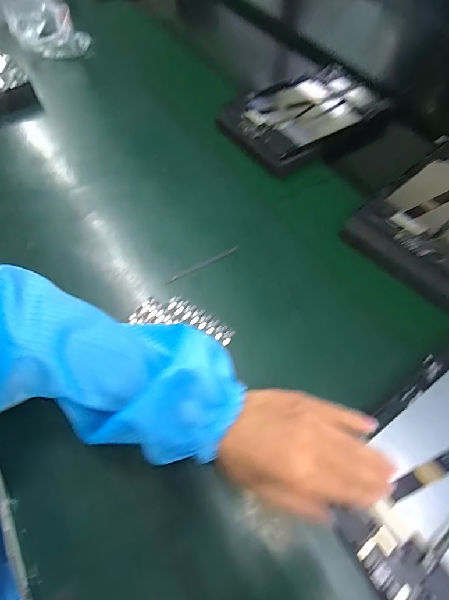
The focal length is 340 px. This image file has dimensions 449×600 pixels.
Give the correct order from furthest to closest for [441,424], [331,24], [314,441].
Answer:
[331,24], [441,424], [314,441]

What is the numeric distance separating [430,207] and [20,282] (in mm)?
452

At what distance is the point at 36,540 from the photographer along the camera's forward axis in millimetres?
262

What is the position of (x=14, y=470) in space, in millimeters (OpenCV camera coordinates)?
(-176, 143, 281)

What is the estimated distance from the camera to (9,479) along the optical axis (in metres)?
0.279

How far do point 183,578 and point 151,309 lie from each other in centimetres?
23.1

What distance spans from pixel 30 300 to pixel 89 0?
0.999 metres

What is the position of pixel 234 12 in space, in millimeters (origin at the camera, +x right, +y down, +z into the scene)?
(31, -918, 1071)

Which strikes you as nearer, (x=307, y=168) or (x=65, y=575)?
(x=65, y=575)

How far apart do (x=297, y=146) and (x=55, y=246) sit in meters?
0.349

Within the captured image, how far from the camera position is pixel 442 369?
0.991 feet

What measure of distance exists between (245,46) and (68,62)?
0.696 meters

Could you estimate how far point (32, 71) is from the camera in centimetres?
65.0

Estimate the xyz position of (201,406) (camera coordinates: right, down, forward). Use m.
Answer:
(-0.016, 0.075, 0.238)

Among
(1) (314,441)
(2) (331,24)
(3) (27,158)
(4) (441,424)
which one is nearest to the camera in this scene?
(1) (314,441)

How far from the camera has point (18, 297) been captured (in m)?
0.240

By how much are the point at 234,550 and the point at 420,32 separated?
4.853 ft

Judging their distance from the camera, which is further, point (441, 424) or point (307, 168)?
point (307, 168)

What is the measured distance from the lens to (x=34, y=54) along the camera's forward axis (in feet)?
2.114

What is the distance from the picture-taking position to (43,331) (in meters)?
0.236

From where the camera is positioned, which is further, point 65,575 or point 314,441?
point 65,575

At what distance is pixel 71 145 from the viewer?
1.704 ft

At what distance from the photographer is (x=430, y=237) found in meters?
0.384
